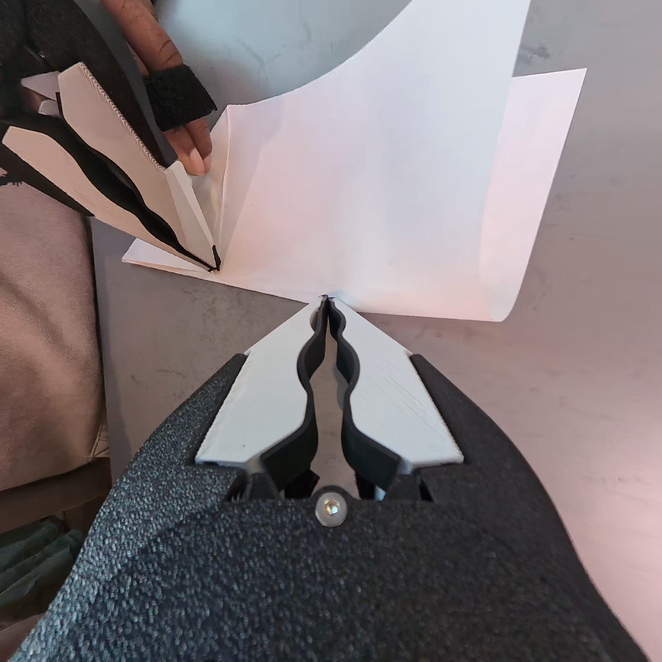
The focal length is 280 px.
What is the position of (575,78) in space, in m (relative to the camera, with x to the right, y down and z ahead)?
(0.091, -0.094, 0.103)

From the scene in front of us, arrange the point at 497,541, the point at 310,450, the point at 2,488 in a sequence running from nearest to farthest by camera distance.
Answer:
the point at 497,541
the point at 310,450
the point at 2,488

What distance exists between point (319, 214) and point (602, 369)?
0.144 meters

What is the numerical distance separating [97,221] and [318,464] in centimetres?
29.0

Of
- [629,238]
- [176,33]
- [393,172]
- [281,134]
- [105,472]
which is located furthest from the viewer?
[105,472]

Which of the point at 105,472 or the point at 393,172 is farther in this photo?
the point at 105,472

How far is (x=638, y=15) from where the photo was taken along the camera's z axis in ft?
0.311

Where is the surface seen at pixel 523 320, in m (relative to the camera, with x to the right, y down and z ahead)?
(0.080, -0.004, 0.116)

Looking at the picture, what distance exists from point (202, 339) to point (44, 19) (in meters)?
0.158

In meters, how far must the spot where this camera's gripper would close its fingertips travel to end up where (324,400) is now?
0.056

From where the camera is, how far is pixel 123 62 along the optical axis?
0.357ft

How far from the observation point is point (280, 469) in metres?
0.069

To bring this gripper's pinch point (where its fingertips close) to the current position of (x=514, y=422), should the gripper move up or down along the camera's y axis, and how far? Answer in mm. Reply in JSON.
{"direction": "down", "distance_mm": 54}

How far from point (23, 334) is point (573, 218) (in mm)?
370

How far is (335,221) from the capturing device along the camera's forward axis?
0.151m

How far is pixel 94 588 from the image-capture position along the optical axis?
0.148ft

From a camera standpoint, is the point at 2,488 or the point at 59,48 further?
the point at 2,488

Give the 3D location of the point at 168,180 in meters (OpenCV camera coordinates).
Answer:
(-0.081, -0.075, 0.139)

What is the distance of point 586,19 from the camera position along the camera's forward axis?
0.101 meters

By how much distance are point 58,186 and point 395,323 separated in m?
0.185

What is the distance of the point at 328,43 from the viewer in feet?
0.477

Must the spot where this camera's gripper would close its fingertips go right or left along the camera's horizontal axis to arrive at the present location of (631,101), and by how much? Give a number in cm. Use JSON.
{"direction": "right", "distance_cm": 10.5}

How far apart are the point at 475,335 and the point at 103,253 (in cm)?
31.3

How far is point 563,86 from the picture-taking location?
0.105 m

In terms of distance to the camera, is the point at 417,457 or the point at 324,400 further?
the point at 324,400

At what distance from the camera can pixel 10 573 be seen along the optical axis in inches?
39.16

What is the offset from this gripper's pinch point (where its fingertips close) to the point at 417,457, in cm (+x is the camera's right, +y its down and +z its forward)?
(2.0, 4.4, -8.8)
